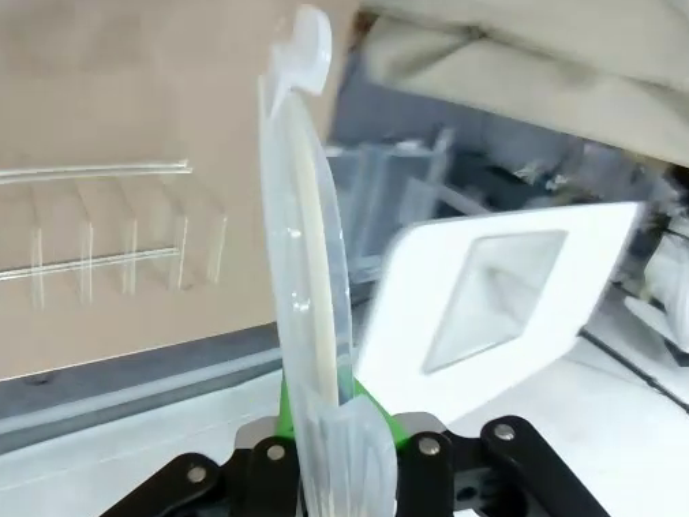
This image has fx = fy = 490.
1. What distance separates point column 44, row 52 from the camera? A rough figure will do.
about 31 centimetres
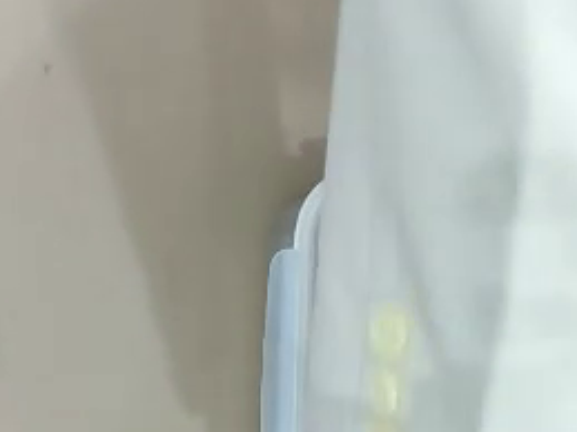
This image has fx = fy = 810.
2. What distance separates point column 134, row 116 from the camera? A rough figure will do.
about 36 centimetres
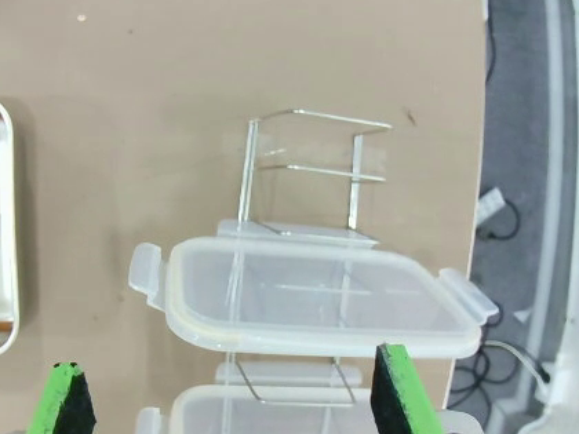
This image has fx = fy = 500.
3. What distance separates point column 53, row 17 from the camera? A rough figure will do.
about 35 centimetres
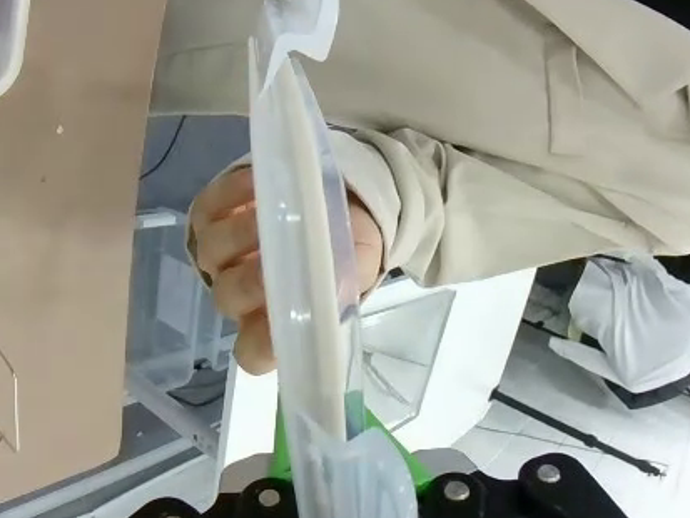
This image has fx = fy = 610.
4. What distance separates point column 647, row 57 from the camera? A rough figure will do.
about 37 centimetres
